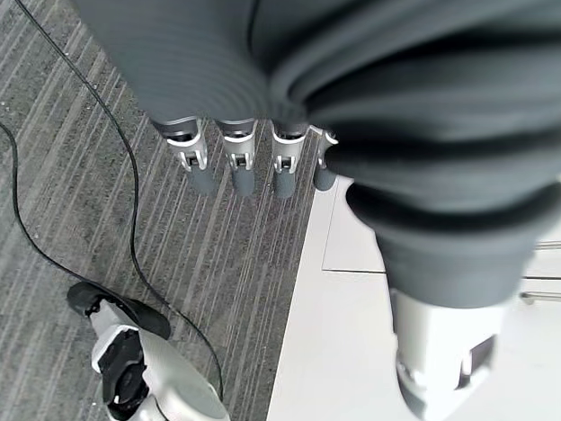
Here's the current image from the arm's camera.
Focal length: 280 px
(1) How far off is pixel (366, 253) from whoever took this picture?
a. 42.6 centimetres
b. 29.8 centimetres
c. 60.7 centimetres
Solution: c
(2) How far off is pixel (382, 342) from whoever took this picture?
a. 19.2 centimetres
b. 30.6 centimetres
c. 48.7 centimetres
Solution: c
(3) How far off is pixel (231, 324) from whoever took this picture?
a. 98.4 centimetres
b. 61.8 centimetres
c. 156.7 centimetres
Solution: b
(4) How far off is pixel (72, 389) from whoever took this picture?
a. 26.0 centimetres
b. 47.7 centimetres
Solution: b
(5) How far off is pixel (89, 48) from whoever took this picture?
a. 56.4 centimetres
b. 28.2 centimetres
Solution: a
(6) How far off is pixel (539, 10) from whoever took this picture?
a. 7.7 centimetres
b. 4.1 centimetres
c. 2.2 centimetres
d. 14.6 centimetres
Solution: b
